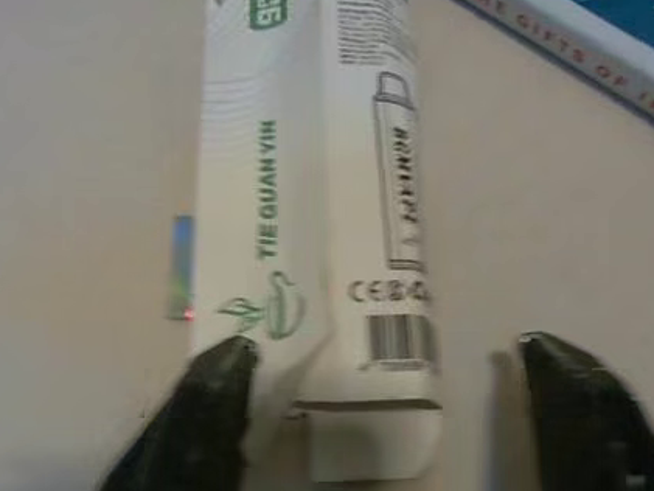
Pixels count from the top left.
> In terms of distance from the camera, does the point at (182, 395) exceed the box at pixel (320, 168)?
no
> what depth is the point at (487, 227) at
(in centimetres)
~12.3cm
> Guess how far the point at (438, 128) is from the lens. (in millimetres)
~133mm
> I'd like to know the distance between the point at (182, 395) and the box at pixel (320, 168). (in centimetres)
~5.3cm
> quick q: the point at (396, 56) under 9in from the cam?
yes
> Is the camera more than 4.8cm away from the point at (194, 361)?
yes
